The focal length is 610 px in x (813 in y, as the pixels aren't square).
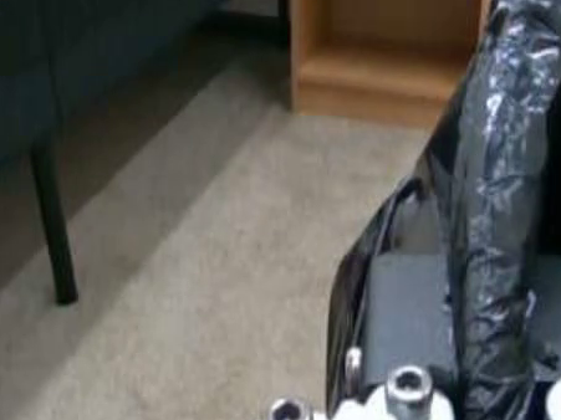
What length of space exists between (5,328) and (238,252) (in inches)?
11.86

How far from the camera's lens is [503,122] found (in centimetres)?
9.8

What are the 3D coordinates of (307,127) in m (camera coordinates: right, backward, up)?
(0.062, -1.266, 0.127)

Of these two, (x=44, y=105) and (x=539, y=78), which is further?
(x=44, y=105)

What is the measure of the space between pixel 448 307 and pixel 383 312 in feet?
0.037

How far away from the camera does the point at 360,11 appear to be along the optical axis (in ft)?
4.950

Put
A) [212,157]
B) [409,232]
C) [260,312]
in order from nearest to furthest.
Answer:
[409,232], [260,312], [212,157]

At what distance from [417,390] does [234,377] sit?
26.23 inches

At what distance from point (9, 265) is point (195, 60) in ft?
2.380

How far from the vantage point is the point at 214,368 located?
751 millimetres

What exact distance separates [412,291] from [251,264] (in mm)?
807

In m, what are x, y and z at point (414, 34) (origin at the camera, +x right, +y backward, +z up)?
(0.334, -1.476, 0.327)

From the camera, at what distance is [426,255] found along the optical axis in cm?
11.4

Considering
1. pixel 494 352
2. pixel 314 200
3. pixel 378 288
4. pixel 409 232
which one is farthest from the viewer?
pixel 314 200

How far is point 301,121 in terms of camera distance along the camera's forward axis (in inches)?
50.66

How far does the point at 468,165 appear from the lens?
101 millimetres

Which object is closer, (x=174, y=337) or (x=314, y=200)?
(x=174, y=337)

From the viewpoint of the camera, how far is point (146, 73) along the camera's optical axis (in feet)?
4.855

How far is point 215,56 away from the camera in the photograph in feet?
5.182

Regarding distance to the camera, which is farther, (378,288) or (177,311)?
(177,311)

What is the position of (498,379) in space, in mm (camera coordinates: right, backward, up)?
(33, -87, -19)

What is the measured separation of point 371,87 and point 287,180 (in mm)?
285

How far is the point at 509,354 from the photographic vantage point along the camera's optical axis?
0.088 metres
